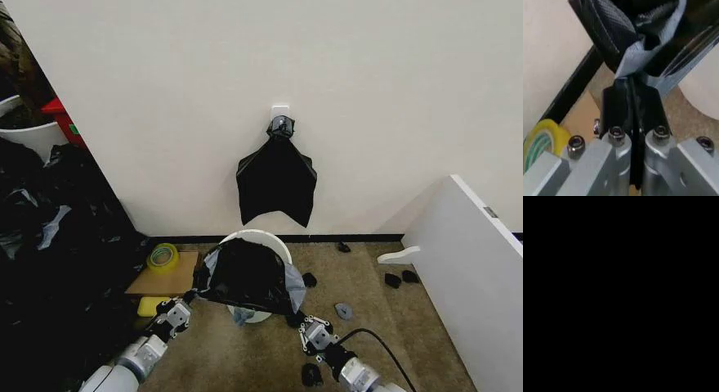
Input: Which is closest to the camera between point <571, 63> and the bag at <646, 24>?
Output: bag at <646, 24>
Input: Quick one: depth of point <529, 26>? Answer in cm. Just the number.
Output: 39.2
Input: Is point <554, 134> more than 50 cm from where the picture was taken? Answer yes or no.
Output: No
Input: Does point <654, 77> fall at a range of less than 30 cm from the camera? Answer yes or no.
Output: Yes
Input: How far does the camera sit from point <694, 120>? Answer in cm. Just the number.
Output: 36.0
